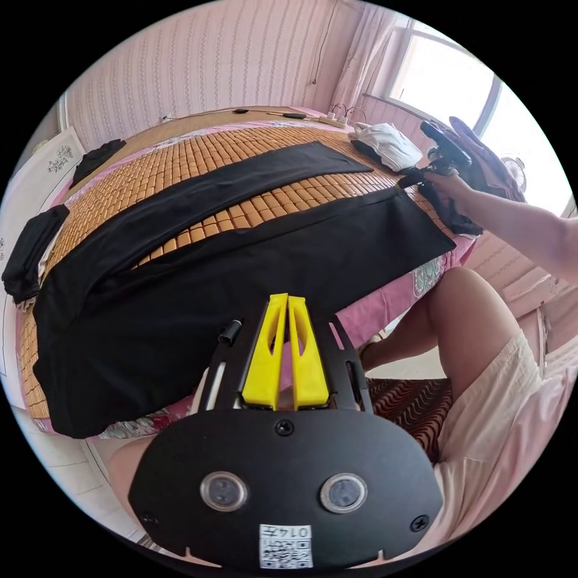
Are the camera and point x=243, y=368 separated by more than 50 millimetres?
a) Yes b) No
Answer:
a
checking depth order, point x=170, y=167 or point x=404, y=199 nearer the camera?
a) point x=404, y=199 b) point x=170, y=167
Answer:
b
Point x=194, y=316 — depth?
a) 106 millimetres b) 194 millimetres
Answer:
b
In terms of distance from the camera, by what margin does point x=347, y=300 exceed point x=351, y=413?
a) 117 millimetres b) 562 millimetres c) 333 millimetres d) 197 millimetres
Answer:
d
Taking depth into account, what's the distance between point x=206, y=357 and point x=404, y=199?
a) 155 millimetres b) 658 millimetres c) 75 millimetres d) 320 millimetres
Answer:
b
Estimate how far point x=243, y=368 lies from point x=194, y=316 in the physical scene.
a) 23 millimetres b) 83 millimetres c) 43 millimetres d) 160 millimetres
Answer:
d
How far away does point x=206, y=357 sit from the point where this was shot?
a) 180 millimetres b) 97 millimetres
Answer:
a
